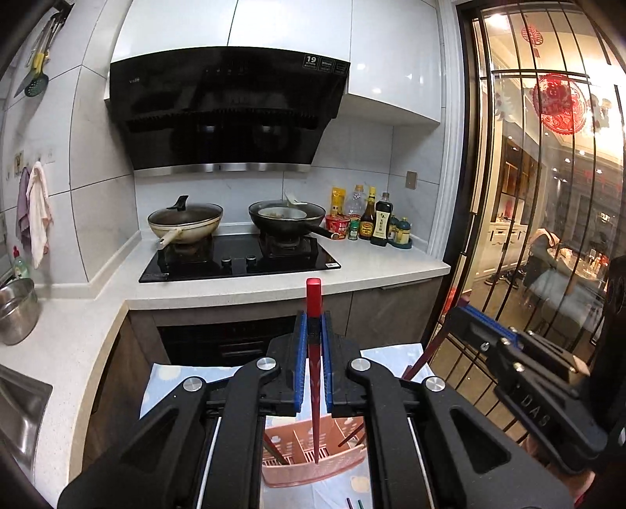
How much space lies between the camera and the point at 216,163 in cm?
100.6

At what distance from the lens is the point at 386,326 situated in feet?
3.398

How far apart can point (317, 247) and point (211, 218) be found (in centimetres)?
44.9

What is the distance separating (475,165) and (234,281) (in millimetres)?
1154

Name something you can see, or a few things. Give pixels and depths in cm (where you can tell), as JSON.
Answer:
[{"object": "light blue patterned cloth", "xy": [164, 376], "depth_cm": 43.0}, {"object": "steel pot", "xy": [16, 309]}, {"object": "red chopstick", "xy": [313, 302]}, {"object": "pink slotted utensil caddy", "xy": [313, 466]}, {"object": "glass door", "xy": [548, 235]}, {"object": "white counter", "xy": [352, 270], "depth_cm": 91.6}]

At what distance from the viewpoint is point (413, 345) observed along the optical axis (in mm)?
618

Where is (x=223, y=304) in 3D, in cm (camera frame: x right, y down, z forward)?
(-27.9, 15.4, 70.4)

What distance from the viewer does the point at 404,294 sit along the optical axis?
38.89 inches

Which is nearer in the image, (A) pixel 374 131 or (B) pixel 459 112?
(B) pixel 459 112

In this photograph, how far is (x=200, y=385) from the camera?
0.207ft

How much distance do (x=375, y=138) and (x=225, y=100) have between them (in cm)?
92.5

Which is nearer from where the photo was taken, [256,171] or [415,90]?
[415,90]

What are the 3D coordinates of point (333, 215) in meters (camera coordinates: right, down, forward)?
(0.106, -0.214, 1.304)

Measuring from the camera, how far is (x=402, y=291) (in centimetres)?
97.1

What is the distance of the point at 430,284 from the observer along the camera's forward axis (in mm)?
1035

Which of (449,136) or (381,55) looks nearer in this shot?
(381,55)

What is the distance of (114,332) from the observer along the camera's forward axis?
471 mm

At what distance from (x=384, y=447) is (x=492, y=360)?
0.332ft
